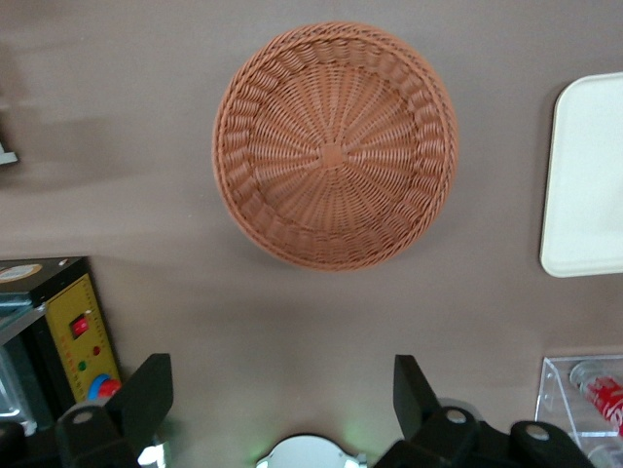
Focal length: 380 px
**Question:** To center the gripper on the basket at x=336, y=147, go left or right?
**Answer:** Right.

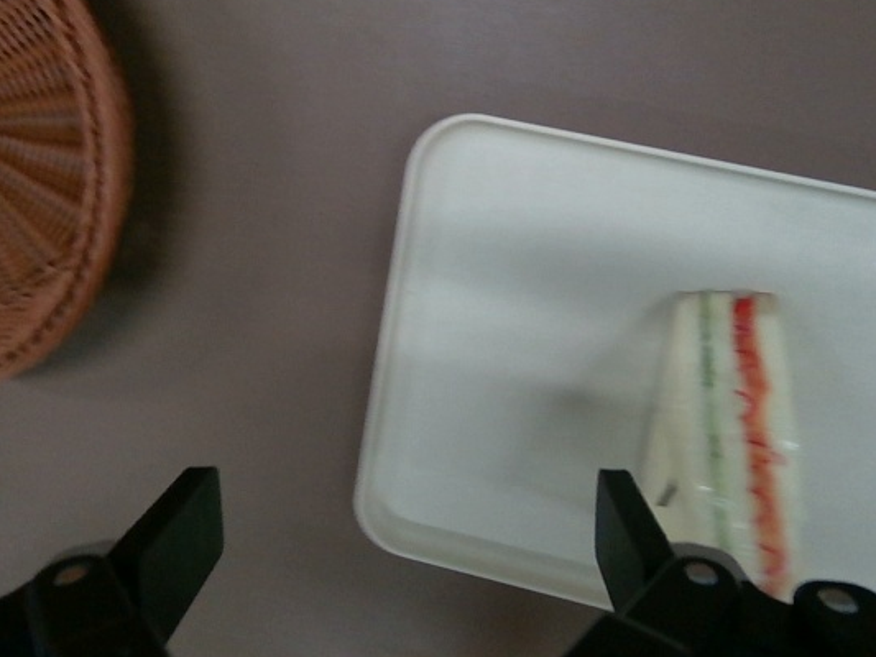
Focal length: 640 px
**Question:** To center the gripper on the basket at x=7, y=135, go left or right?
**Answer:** Left.

